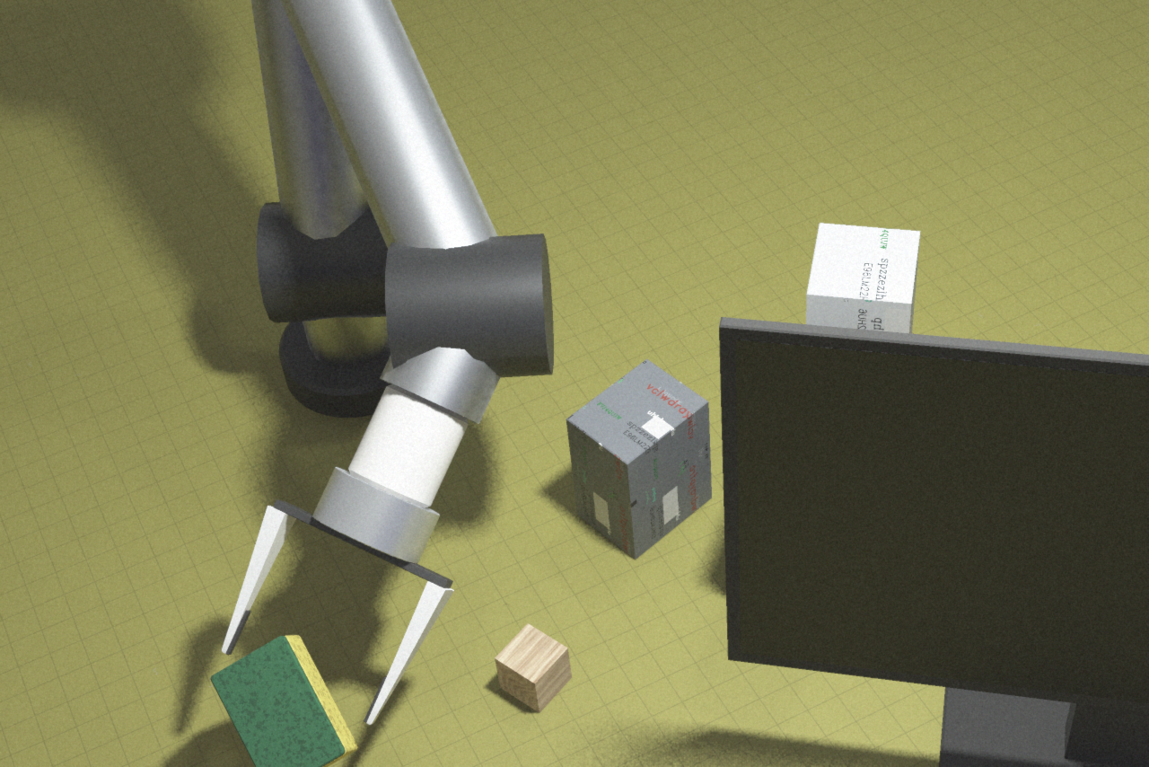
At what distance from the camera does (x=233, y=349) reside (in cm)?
159.1

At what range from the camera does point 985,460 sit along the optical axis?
1.027 m

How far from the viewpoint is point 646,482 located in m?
1.351

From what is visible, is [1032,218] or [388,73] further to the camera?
[1032,218]

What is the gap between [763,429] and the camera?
1.046 m

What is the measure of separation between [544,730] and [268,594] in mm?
252

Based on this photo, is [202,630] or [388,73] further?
[202,630]

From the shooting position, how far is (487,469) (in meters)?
1.474

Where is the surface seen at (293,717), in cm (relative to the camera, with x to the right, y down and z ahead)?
(-18.7, 22.2, 121.9)

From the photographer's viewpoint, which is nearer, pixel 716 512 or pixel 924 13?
pixel 716 512

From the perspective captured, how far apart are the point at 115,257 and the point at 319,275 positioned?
1.122 ft

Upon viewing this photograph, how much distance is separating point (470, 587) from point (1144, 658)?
506 mm

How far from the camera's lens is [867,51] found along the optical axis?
5.946 ft

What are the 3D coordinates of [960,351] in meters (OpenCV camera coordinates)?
(0.205, -0.017, 0.970)

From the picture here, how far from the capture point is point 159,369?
1.582 meters

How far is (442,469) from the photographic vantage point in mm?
1240

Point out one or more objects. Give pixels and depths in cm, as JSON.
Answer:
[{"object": "sponge", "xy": [284, 707], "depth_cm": 122.1}]

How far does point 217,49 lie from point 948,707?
3.460ft
